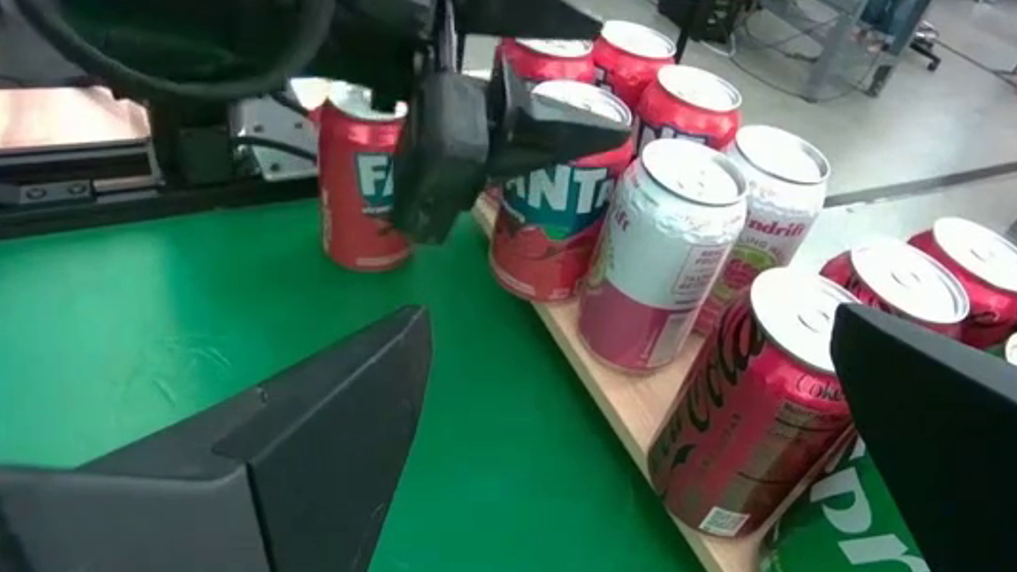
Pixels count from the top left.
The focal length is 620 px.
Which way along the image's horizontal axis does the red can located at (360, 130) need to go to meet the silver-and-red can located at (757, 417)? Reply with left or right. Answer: Right.
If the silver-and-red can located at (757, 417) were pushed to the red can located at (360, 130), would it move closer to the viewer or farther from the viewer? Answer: Farther.
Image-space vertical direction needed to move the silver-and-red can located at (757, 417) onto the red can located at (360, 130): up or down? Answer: Up.
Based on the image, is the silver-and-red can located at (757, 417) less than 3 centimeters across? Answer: Nope.
